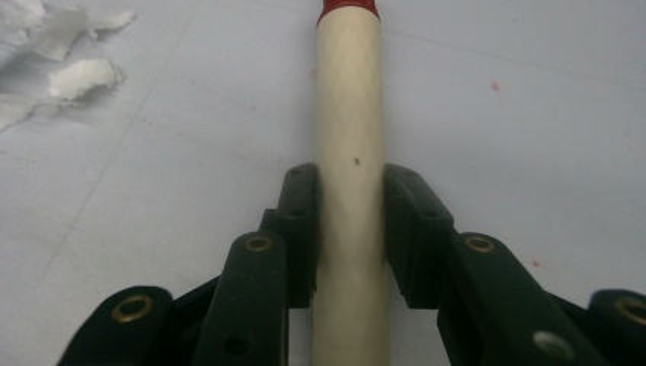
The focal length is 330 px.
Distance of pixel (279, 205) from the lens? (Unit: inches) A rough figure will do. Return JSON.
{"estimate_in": 3}
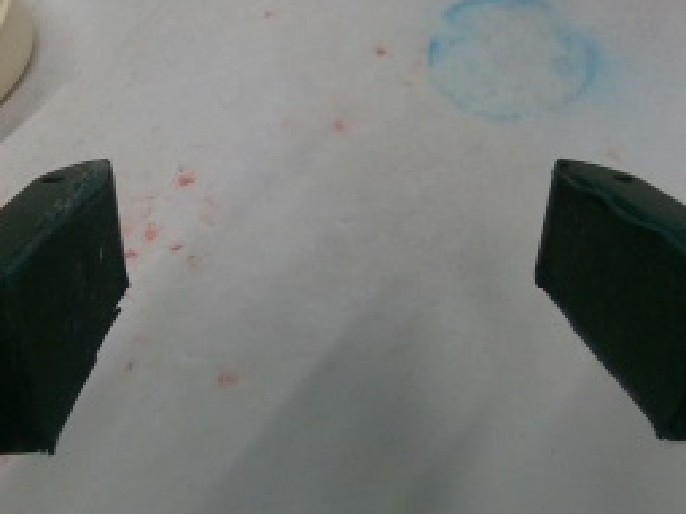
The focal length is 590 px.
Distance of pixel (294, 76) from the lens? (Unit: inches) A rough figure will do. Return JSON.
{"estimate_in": 7}
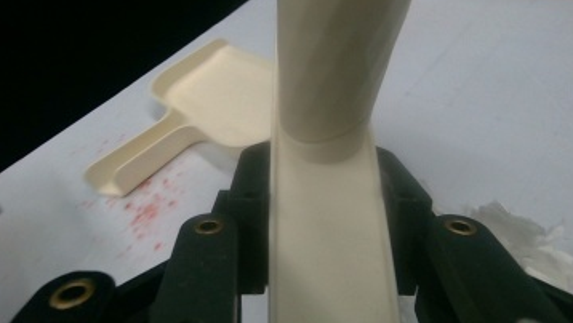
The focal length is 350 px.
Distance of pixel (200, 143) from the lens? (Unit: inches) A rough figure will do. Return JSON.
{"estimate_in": 11}
